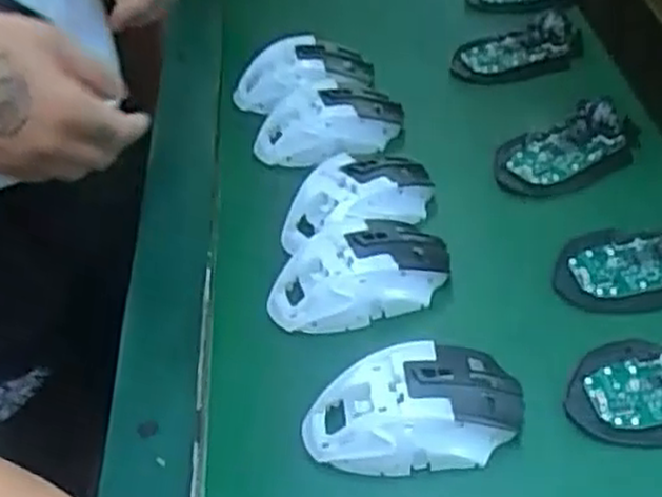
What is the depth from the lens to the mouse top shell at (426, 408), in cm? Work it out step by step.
Opposite edges: (301, 426), (524, 402)
Physical span across the line of sight ~ 12.0 cm
Span in pixels = sqrt((524 - 301)**2 + (426 - 402)**2) = 224 px
Focal length ~ 830 px
Depth = focal length * physical span / span in pixels = 830 * 12.0 / 224 = 44.5 cm
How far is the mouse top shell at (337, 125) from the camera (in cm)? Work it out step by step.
Opposite edges: (253, 145), (403, 112)
Physical span across the line of sight ~ 12.1 cm
Span in pixels = sqrt((403 - 253)**2 + (145 - 112)**2) = 154 px
Depth = focal length * physical span / span in pixels = 830 * 12.1 / 154 = 65.2 cm
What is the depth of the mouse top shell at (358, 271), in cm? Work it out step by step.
Opposite edges: (267, 296), (450, 264)
Physical span across the line of sight ~ 11.7 cm
Span in pixels = sqrt((450 - 267)**2 + (296 - 264)**2) = 186 px
Depth = focal length * physical span / span in pixels = 830 * 11.7 / 186 = 52.2 cm
